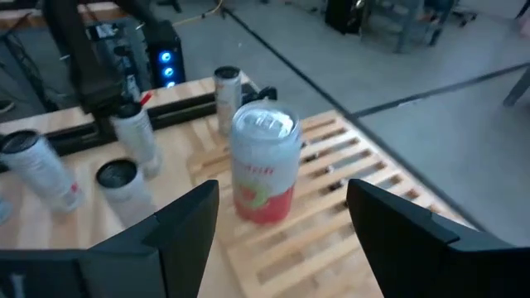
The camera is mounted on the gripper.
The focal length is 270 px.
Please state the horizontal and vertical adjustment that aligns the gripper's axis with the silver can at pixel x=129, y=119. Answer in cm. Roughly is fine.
Left: 23 cm, then down: 6 cm.

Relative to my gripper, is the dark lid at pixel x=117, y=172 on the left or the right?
Left.

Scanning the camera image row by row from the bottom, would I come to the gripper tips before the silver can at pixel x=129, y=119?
Yes.

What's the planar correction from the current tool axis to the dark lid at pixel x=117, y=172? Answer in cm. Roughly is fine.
Left: 21 cm, then down: 10 cm.

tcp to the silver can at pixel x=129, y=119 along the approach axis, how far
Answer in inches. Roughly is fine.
Roughly 13 in.

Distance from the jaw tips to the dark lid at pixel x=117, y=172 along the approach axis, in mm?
Roughly 227 mm.

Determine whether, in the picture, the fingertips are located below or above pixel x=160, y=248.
Above.

